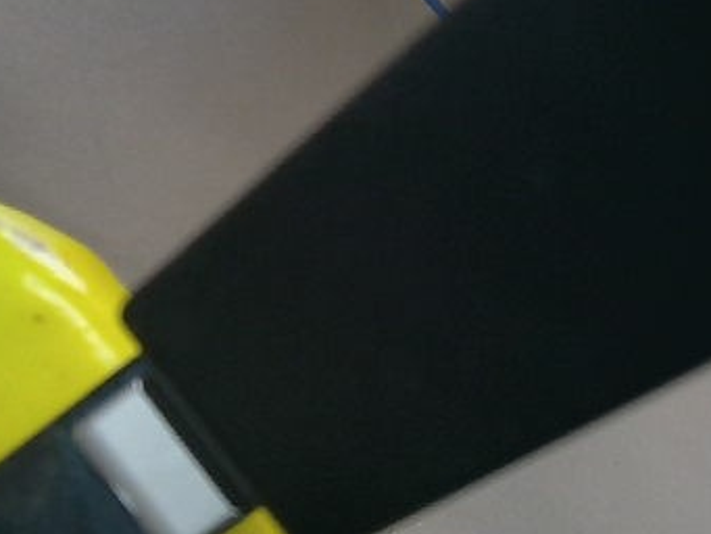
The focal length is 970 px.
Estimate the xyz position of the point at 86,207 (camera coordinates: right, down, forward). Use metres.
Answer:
(-0.103, -0.023, 0.372)

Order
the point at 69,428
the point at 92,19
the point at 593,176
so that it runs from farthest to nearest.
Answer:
the point at 92,19 → the point at 69,428 → the point at 593,176

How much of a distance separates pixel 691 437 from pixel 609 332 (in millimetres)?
581

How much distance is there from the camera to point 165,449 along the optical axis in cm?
9.1

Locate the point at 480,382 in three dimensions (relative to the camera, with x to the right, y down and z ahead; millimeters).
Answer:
(9, 8, 68)

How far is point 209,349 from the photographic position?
0.252 feet

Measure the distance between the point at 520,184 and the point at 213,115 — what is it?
0.378m

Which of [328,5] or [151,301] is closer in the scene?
[151,301]

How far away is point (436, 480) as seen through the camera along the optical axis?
71mm

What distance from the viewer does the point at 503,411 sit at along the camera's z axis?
6.8cm

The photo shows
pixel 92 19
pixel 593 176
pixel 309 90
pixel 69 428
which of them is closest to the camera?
pixel 593 176

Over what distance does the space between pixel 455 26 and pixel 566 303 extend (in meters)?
0.019

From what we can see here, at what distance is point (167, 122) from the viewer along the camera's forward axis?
16.20 inches

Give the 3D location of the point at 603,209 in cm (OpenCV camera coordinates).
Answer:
(1.5, -0.4, 6.1)

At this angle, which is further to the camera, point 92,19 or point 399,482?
point 92,19

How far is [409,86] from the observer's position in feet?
0.210

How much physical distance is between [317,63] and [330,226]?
427 mm

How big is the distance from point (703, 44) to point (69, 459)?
0.223 feet

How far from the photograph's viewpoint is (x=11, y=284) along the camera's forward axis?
0.101 m

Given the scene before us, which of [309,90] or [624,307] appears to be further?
[309,90]

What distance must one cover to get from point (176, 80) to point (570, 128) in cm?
38.0

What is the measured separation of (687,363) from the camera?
0.201 ft

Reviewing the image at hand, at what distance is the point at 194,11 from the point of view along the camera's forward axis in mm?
441
